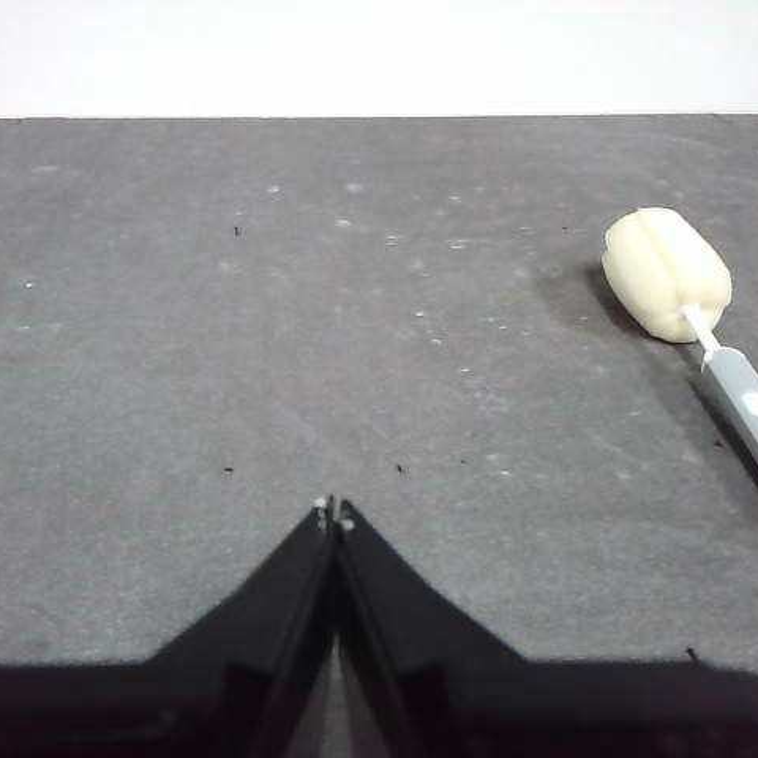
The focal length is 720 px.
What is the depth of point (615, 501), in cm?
29.2
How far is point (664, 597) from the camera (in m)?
0.25
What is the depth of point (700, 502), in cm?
29.2
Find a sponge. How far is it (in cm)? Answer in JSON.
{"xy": [660, 267], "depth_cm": 37.2}
